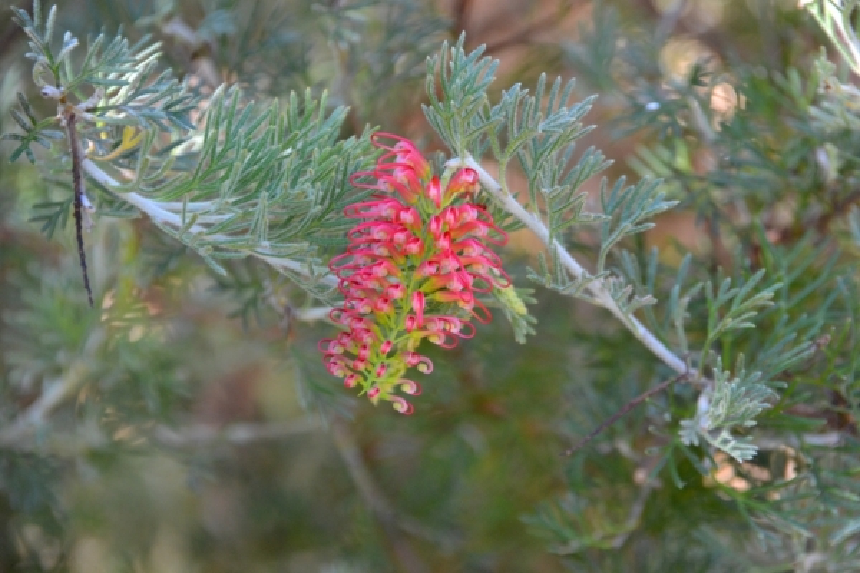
Measured from the camera, the grevillea flower near (409, 271) is 37.0 cm away.
The camera is separated from the leaf stem near (574, 267) by 40.2 cm.
The camera's distance to the thin brown stick near (78, 198) comes out to 37.8 cm.
The camera is separated from the spot at pixel (407, 255) by 37.1 cm.
The distance between the lens and the spot at pixel (336, 222) is 39.0 cm.
The scene depth at the spot at pixel (455, 123) is 36.5 cm.
